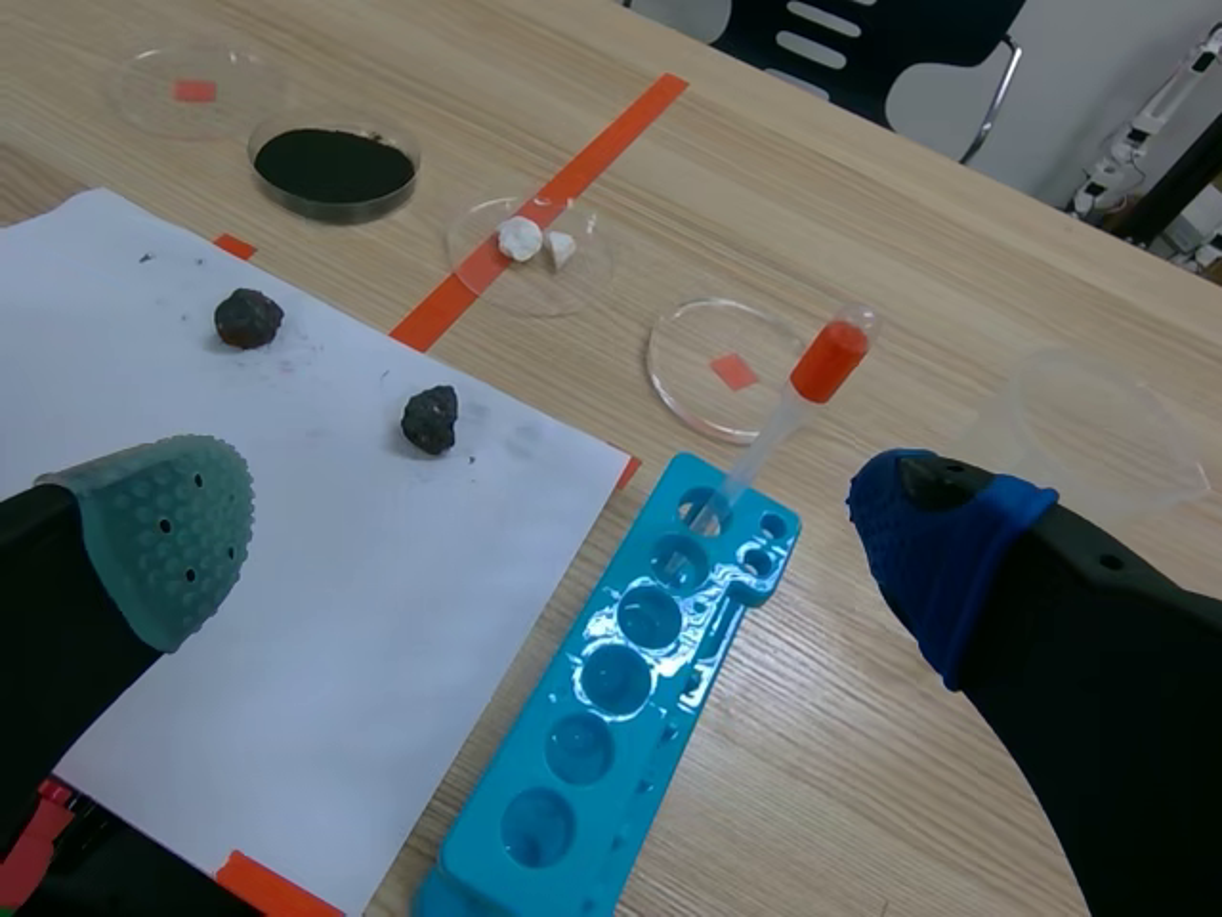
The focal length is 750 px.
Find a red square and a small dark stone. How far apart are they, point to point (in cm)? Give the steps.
Red square: at (732, 367), depth ~ 38.0 cm
Small dark stone: at (430, 411), depth ~ 30.6 cm
Difference in the image plane ~ 13.7 cm
Depth difference = 38.0 - 30.6 = 7.4 cm
Total distance = sqrt(difference in the image plane**2 + depth difference**2) = sqrt(13.7**2 + 7.4**2) = 15.6 cm
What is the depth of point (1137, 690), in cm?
7.0
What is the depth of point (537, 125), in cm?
46.2
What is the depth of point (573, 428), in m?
0.339
